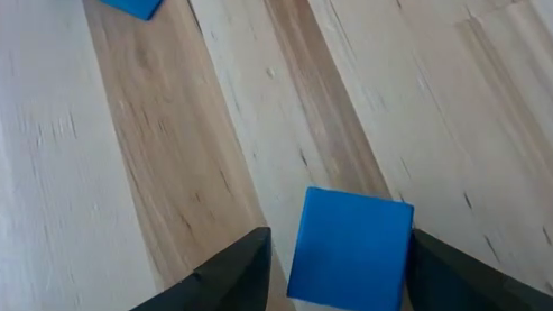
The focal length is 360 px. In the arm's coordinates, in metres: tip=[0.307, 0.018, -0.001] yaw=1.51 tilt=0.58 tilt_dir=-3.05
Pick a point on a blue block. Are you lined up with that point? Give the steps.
Blue block: at (356, 226)
Where the gripper would land: (343, 246)
Gap right in the picture ≈ 0.004 m
Gap up in the picture ≈ 0.005 m
Picture right, in the arm's axes = (cos(yaw), sin(yaw)) = (cos(1.51), sin(1.51)) = (0.061, 0.998)
Picture up, in the arm's axes = (-sin(yaw), cos(yaw)) = (-0.998, 0.061)
Move = gap right × picture right + gap up × picture up = 0.004 × (0.061, 0.998) + 0.005 × (-0.998, 0.061) = (-0.005, 0.004) m
New position = tip + move = (0.307, 0.018) + (-0.005, 0.004) = (0.302, 0.022) m
Distance to move = √((-0.005)² + 0.004²) = 0.006 m
Lined up (within 0.02 m)? 0.006 < 0.02, so yes
